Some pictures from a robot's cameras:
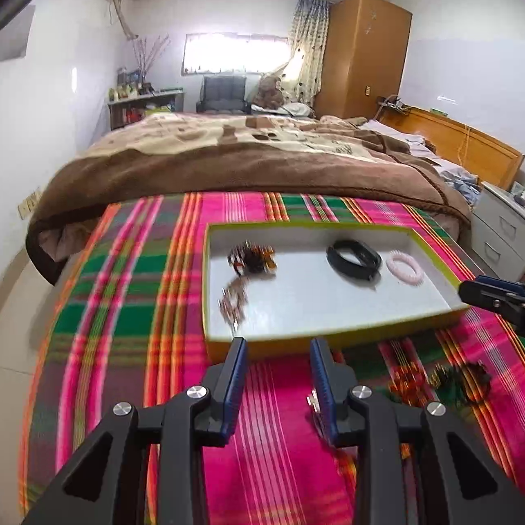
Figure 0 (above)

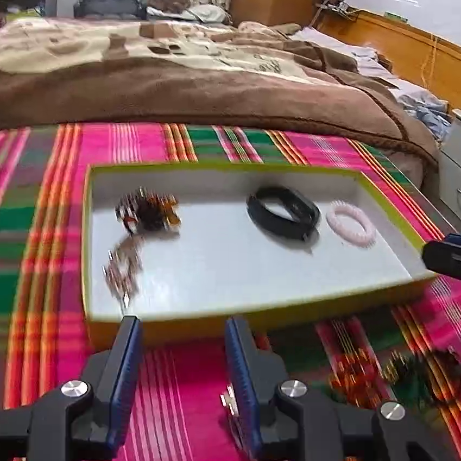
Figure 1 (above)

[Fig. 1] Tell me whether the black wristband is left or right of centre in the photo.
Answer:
right
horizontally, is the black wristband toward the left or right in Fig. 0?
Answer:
right
